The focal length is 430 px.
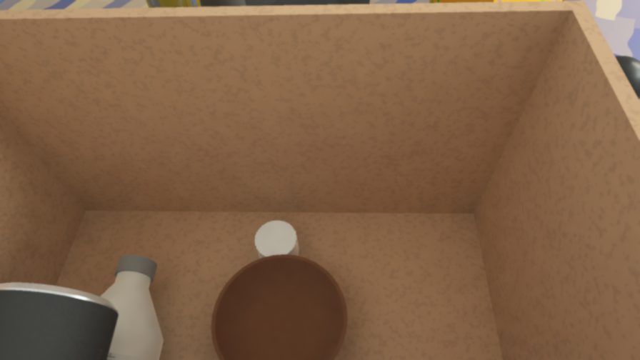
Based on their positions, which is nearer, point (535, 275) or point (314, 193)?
point (535, 275)

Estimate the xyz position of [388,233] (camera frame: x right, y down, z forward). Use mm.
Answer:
(64, 51, 406)

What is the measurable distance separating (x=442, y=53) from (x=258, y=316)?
0.248m

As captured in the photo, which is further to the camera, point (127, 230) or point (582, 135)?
point (127, 230)

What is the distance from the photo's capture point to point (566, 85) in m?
0.243

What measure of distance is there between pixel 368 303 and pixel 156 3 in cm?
40.0

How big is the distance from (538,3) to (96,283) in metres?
0.403

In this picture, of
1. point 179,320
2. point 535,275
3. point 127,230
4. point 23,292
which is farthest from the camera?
point 127,230

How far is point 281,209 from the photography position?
0.420 meters

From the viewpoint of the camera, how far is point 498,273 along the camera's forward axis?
1.139 feet

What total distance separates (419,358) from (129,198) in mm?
296

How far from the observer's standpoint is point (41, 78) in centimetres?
29.1

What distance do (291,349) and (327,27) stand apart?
244mm

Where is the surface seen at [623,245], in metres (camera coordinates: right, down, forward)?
(0.136, 0.029, 0.194)

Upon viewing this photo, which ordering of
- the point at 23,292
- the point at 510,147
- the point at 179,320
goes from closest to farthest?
the point at 23,292 → the point at 510,147 → the point at 179,320

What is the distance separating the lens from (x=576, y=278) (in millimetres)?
233

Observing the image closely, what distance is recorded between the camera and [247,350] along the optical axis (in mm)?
343

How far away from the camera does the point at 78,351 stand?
0.230 m

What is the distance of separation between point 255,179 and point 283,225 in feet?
0.157

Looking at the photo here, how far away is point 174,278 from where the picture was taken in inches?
15.29

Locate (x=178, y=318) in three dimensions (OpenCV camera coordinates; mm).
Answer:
(-119, 118, 367)

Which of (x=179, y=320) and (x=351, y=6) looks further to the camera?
(x=179, y=320)

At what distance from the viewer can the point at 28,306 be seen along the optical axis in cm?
22.4
